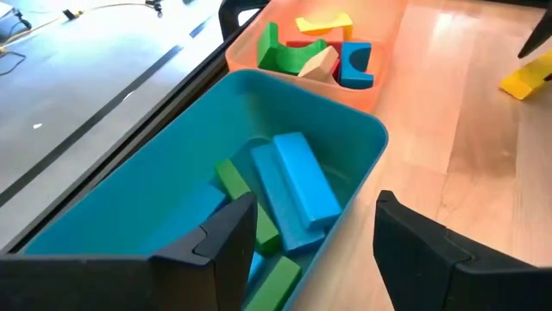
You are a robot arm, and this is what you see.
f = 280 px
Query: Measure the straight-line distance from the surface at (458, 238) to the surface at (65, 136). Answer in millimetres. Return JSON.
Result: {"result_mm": 1823}
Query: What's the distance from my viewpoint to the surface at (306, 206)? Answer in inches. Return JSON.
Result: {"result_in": 7.2}
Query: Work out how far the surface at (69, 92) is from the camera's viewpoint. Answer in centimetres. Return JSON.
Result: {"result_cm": 167.5}
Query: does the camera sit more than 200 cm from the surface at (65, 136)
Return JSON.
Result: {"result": false}
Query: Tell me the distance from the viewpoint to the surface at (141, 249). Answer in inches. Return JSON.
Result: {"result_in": 7.4}
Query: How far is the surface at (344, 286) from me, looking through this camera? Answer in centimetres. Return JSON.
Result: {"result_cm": 18.0}
